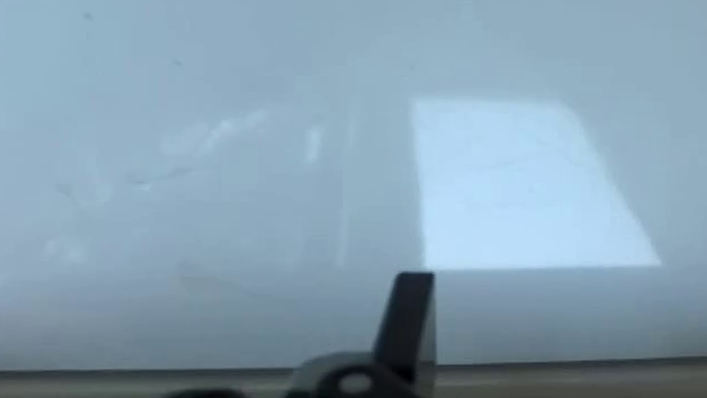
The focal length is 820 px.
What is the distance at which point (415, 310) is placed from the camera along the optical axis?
13.8cm

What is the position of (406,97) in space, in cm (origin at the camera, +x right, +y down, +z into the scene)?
(2.4, -4.6, 37.1)

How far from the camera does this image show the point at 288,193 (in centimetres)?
40.0

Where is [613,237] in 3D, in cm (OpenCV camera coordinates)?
(13.3, 2.0, 40.8)

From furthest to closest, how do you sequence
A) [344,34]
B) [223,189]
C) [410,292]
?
[223,189] > [344,34] > [410,292]

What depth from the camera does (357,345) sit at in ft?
1.462

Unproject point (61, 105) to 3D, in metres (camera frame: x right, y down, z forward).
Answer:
(-0.122, -0.040, 0.380)

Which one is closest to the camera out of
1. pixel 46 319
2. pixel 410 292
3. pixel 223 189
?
pixel 410 292

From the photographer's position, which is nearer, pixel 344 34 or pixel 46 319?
pixel 344 34

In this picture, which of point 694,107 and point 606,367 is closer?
point 694,107

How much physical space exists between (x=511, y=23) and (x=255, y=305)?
0.193 meters

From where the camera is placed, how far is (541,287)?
16.69 inches

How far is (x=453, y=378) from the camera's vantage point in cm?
45.7

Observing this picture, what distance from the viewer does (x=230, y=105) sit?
14.84 inches

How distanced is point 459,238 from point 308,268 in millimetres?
77

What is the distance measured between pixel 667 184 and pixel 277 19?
20.0 cm

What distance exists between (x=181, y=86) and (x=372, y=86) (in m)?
0.081

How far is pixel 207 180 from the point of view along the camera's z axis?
39.8 centimetres

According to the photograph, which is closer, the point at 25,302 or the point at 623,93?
the point at 623,93

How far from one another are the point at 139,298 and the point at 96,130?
0.301 ft

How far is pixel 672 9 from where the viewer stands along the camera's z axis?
34.5 cm

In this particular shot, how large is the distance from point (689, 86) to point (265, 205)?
20.7cm

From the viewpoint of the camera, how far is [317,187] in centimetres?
39.7
